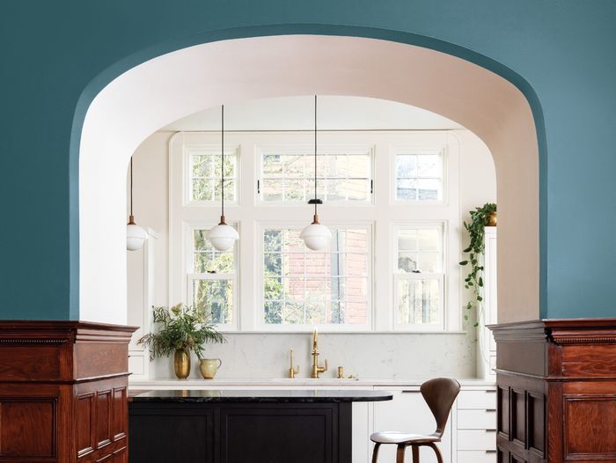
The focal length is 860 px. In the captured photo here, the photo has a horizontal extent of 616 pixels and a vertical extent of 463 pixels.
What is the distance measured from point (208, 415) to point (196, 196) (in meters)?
3.21

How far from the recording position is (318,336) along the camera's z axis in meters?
8.21

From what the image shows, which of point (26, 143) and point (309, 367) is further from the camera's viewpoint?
point (309, 367)

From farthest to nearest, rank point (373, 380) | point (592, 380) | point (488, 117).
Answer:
point (373, 380), point (488, 117), point (592, 380)

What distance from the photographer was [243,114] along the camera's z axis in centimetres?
773

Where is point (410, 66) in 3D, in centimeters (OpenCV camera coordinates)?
(49, -78, 408)

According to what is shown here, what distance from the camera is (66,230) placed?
11.8 feet

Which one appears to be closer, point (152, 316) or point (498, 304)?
point (498, 304)

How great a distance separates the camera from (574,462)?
11.3ft

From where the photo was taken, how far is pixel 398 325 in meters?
8.22

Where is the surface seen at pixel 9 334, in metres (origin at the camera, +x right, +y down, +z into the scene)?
(-1.21, 0.42, 3.49)

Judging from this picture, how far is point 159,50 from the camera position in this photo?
3748mm

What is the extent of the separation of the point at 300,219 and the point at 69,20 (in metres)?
4.78

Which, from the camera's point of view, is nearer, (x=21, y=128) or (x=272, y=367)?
(x=21, y=128)

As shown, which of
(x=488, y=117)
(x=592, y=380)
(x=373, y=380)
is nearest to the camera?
(x=592, y=380)

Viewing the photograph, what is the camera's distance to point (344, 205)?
8.34 m

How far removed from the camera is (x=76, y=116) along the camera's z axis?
3.66 meters

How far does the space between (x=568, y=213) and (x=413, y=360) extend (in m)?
4.78

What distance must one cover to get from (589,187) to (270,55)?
157 cm

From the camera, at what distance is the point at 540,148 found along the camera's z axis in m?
3.67

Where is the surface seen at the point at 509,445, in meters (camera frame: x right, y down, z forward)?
(0.97, 1.03, 4.14)

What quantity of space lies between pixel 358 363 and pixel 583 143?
489 centimetres

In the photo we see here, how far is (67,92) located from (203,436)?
2.81 m
